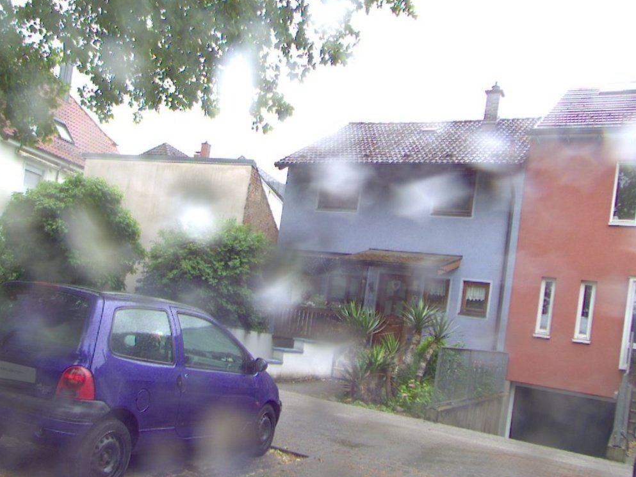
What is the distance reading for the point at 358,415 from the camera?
32.4ft

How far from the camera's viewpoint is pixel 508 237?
659 inches

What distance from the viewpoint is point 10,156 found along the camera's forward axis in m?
25.9

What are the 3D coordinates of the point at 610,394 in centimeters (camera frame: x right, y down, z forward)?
(676, 350, 1516)

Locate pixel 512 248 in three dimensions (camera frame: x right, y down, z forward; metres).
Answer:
(4.93, 0.29, 16.75)

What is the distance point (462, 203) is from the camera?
2036 cm

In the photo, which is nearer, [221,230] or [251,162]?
[221,230]

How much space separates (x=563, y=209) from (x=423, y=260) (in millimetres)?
3599

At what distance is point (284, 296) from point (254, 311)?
2.32 meters

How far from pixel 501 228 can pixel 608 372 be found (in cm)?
421

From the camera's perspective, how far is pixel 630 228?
51.5ft

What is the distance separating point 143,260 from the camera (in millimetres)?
18625

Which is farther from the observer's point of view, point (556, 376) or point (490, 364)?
point (556, 376)

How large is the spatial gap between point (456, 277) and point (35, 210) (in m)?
11.7

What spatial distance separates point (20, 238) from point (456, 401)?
1376 centimetres

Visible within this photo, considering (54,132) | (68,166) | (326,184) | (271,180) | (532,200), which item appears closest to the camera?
(54,132)

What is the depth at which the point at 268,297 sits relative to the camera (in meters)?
18.6

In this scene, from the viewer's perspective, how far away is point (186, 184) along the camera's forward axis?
2209cm

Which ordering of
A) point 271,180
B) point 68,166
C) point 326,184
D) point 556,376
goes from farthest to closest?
point 271,180 > point 68,166 > point 326,184 > point 556,376

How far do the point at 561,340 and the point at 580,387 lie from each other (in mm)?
1132

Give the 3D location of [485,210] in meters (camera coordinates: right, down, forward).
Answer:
(4.36, -0.67, 17.21)

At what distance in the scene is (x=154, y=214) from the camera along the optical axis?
73.3 ft

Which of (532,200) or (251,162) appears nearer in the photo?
(532,200)
